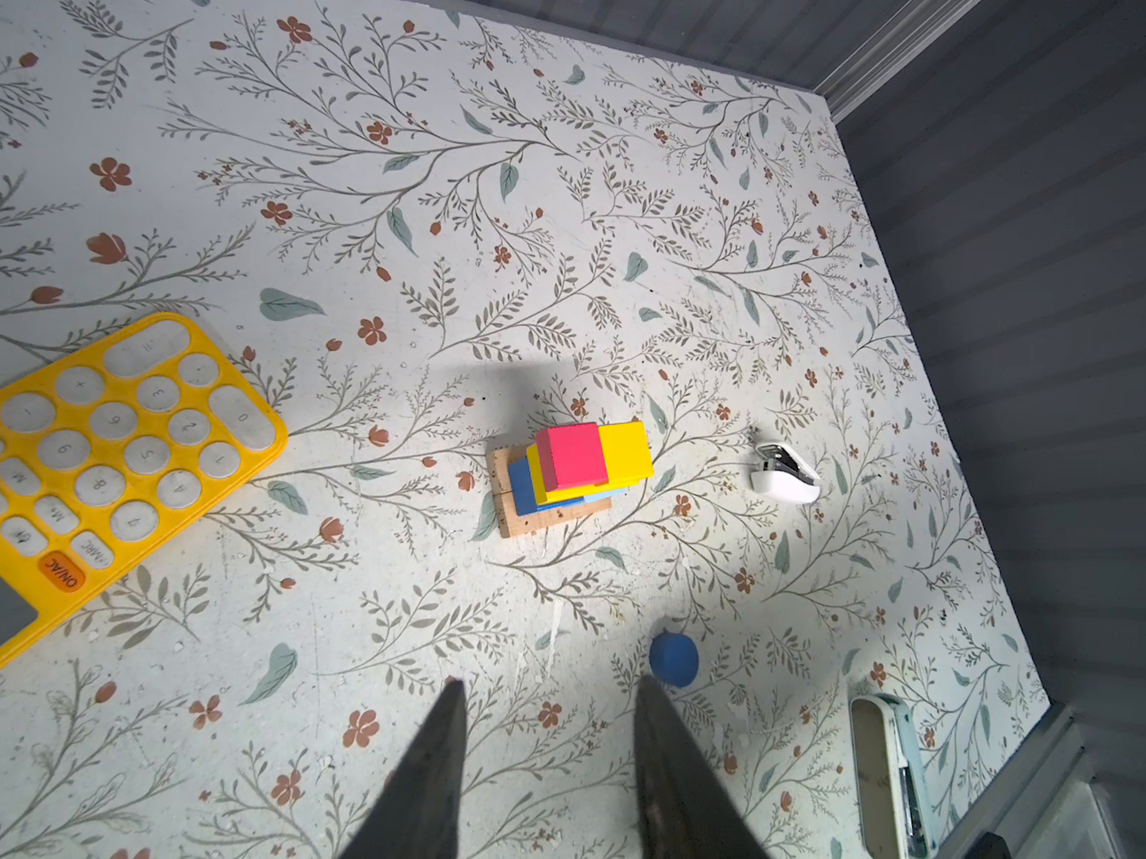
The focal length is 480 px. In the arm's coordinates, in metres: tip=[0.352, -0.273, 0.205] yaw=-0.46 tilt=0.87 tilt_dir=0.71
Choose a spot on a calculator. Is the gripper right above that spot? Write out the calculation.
Calculator: at (49, 477)
Where the gripper would land: (394, 639)
Offset right in the image ≈ -0.147 m
Offset up in the image ≈ 0.065 m
Image right, in the arm's axes = (cos(yaw), sin(yaw)) = (cos(-0.46), sin(-0.46)) = (0.896, -0.444)
Image up, in the arm's axes = (-sin(yaw), cos(yaw)) = (0.444, 0.896)
Move = offset right × image right + offset up × image up = -0.147 × (0.896, -0.444) + 0.065 × (0.444, 0.896) = (-0.103, 0.124) m
New position = tip + move = (0.352, -0.273) + (-0.103, 0.124) = (0.249, -0.149) m
Distance to move = √((-0.103)² + 0.124²) = 0.161 m
Lined up (within 0.02 m)? 0.161 ≥ 0.02, so no
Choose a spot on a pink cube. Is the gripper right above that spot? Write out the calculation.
Pink cube: at (573, 453)
Where the gripper would land: (394, 639)
Offset right in the image ≈ 0.068 m
Offset up in the image ≈ 0.084 m
Image right, in the arm's axes = (cos(yaw), sin(yaw)) = (cos(-0.46), sin(-0.46)) = (0.896, -0.444)
Image up, in the arm's axes = (-sin(yaw), cos(yaw)) = (0.444, 0.896)
Move = offset right × image right + offset up × image up = 0.068 × (0.896, -0.444) + 0.084 × (0.444, 0.896) = (0.098, 0.045) m
New position = tip + move = (0.352, -0.273) + (0.098, 0.045) = (0.450, -0.228) m
Distance to move = √(0.098² + 0.045²) = 0.108 m
Lined up (within 0.02 m)? 0.108 ≥ 0.02, so no
